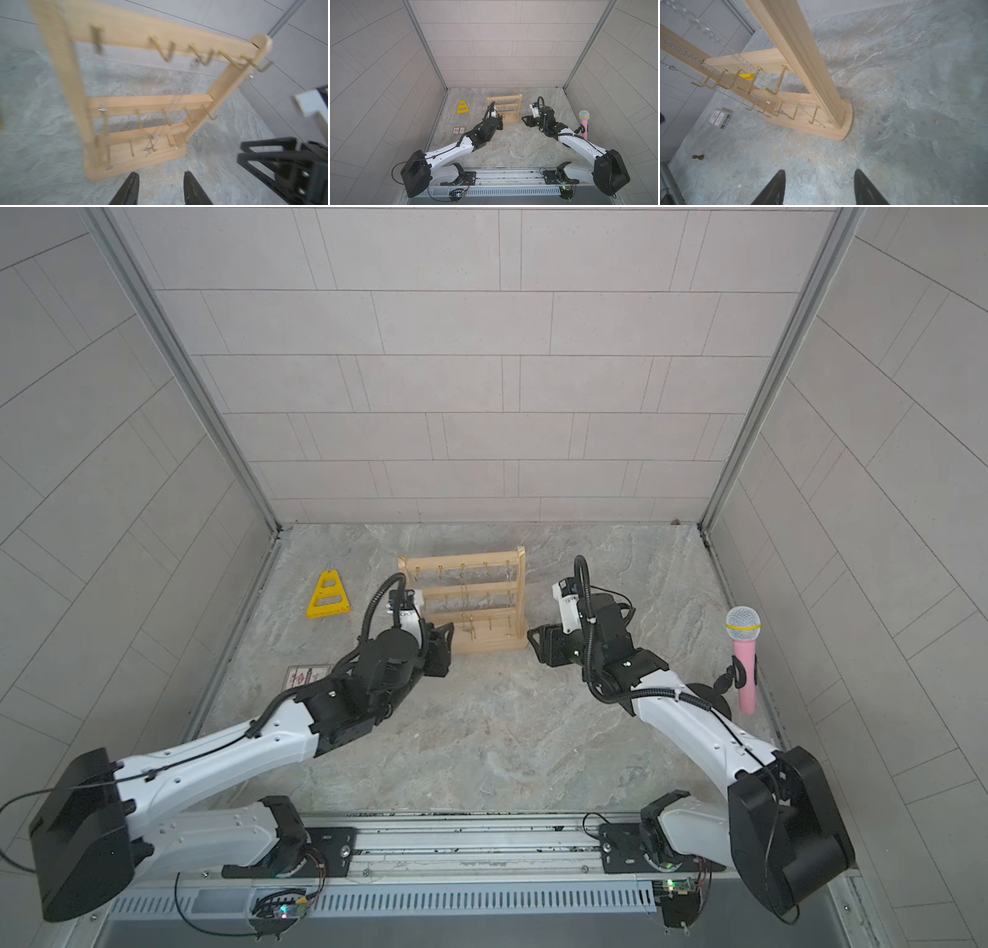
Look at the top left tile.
Question: Going by depth from the camera, is point column 208, row 41 the nearer one relative to point column 100, row 187? Return JSON.
Answer: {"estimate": true}

Question: Let me check the distance from point column 219, row 176 to point column 100, row 187. Measure in centimeters. Return JSON.
Answer: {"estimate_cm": 29.6}

Question: Is the distance from the camera to point column 219, row 176 smaller than the distance from the camera to point column 147, row 38? Return JSON.
Answer: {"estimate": false}

Question: Which lies at a shorter distance from the camera: point column 264, row 8 or point column 42, row 139? Return JSON.
Answer: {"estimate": "point column 42, row 139"}

